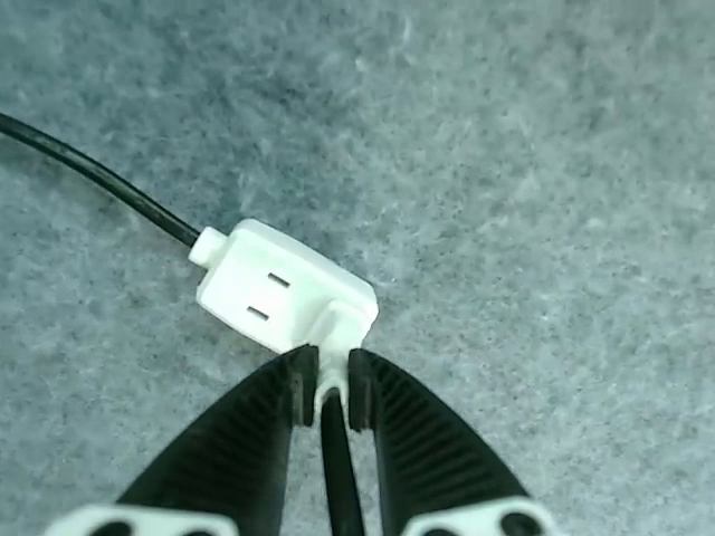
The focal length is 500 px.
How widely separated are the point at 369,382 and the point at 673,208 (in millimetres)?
86

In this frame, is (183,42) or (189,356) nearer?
(183,42)

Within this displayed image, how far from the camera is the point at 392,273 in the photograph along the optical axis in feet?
0.429

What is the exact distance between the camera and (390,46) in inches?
4.41

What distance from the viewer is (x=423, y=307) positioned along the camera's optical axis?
5.29 inches

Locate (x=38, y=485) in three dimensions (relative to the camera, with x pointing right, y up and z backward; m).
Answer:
(-0.105, -0.069, -0.159)

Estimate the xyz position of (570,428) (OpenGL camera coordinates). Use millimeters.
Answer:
(58, -47, -148)

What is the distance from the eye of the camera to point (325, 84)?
0.115 metres

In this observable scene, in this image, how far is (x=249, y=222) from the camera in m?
0.122

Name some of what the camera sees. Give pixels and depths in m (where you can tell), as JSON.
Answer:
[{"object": "white two-prong plug", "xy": [332, 337]}, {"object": "white outlet socket", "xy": [278, 296], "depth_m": 0.124}]

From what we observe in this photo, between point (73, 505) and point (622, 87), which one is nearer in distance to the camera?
point (622, 87)

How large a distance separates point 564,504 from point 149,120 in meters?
0.163

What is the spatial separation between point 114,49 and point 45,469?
12.8cm

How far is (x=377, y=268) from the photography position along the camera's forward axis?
0.130 meters

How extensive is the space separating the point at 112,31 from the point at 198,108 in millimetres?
24

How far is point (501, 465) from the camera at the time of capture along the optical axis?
0.087 metres

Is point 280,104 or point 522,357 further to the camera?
point 522,357

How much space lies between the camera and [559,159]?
121 mm
